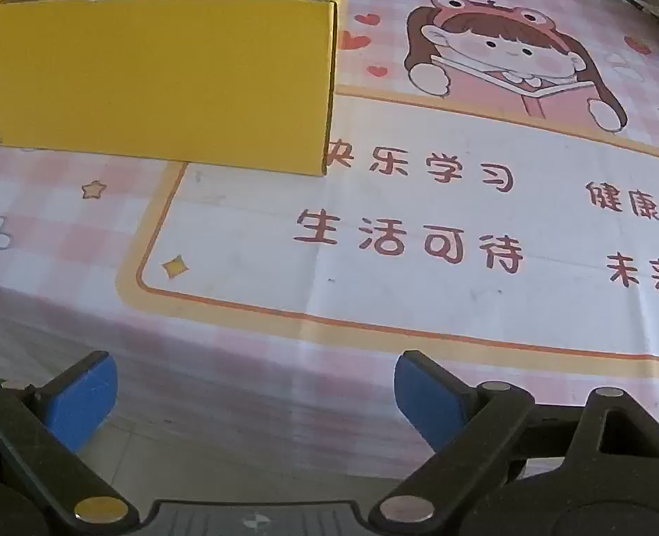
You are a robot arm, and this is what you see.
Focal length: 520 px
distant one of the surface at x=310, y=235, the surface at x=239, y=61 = surface at x=310, y=235
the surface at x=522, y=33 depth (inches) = 18.3
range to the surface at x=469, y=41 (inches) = 17.3
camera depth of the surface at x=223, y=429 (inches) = 11.5
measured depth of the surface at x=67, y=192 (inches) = 11.7
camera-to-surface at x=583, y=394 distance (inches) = 9.7
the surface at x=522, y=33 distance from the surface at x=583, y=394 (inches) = 14.8
